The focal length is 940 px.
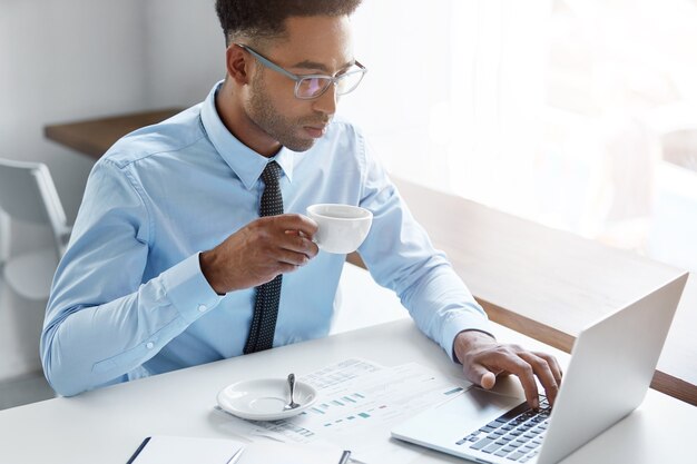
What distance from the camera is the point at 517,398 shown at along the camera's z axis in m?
1.46

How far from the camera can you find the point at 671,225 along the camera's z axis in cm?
372

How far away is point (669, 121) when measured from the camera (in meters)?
3.64

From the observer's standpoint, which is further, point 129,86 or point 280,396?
point 129,86

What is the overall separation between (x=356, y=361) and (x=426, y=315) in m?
0.20

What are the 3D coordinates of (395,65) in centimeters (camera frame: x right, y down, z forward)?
(17, -59, 335)

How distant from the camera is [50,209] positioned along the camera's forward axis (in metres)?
2.76

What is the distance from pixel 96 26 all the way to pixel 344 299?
1.84 m

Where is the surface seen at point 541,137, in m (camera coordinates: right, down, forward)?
(0.80, -0.39, 3.91)

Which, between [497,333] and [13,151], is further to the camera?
[13,151]

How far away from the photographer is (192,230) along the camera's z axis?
5.40 feet

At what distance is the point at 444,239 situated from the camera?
2.46 meters

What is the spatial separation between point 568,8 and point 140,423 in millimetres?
2860

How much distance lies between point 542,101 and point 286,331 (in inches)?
90.9

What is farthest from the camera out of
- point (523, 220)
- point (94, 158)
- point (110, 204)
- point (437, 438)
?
point (94, 158)

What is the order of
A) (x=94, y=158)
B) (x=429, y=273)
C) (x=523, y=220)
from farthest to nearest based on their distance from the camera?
(x=94, y=158) → (x=523, y=220) → (x=429, y=273)

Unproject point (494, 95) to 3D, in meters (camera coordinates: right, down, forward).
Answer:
(0.56, -0.53, 3.62)

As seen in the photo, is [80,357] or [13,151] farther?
[13,151]

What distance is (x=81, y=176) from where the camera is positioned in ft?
11.9

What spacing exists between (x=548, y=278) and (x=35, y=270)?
1.72 meters

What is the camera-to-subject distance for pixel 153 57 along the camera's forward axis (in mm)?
3711

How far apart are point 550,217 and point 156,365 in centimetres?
262

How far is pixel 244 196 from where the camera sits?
168 centimetres
